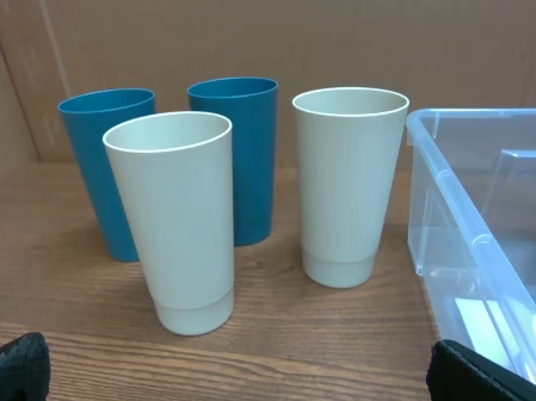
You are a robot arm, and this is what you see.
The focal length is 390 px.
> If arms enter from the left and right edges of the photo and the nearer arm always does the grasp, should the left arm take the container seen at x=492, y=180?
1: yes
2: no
2
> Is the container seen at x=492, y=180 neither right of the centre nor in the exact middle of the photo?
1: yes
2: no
2
